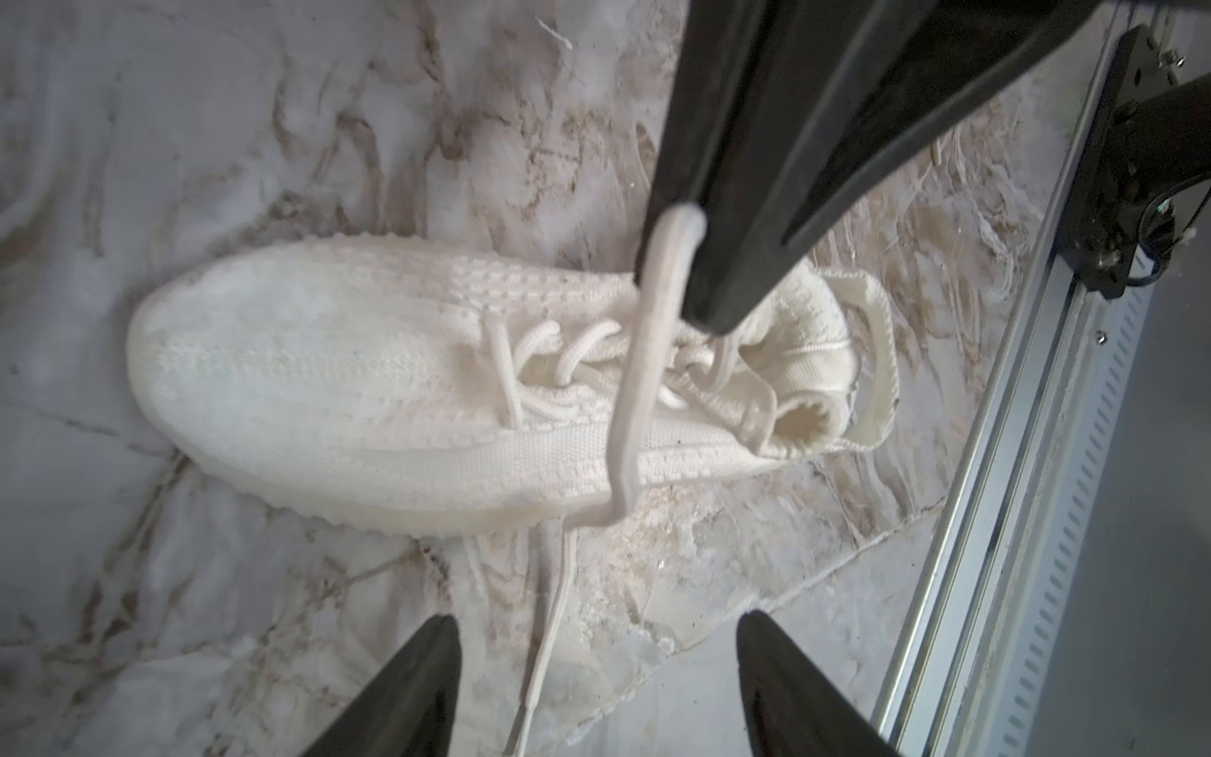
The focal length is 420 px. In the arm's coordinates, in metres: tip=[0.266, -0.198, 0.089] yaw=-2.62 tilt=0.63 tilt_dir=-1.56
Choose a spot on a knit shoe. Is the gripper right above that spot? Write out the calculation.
Knit shoe: pixel (388, 380)
Where the gripper would land: (534, 546)
Gap right in the image ≈ -0.047 m
Gap up in the image ≈ 0.056 m
Image right, in the arm's axes = (cos(yaw), sin(yaw)) = (cos(-2.62), sin(-2.62)) = (-0.867, -0.498)
Image up, in the arm's axes = (-sin(yaw), cos(yaw)) = (0.498, -0.867)
Move = gap right × image right + gap up × image up = -0.047 × (-0.867, -0.498) + 0.056 × (0.498, -0.867) = (0.069, -0.025) m
Goal = tip + move = (0.266, -0.198) + (0.069, -0.025) = (0.335, -0.223) m
Length of the move = √(0.069² + (-0.025)²) = 0.073 m
Lined up (within 0.02 m)? 0.073 ≥ 0.02, so no
